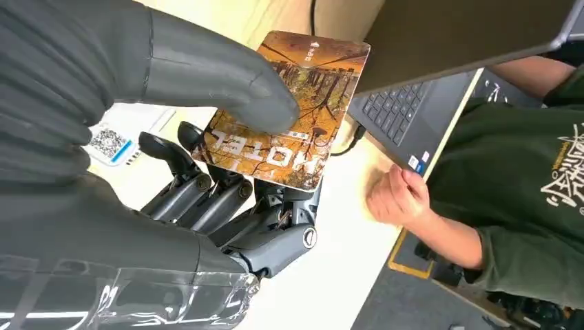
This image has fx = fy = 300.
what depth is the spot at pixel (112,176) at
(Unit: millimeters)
234 millimeters
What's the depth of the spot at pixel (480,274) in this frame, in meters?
0.545 meters
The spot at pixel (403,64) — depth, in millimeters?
248 millimeters
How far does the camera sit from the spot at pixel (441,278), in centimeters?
208.7 centimeters
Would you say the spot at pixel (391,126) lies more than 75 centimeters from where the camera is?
No
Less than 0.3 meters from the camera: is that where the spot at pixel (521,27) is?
Yes
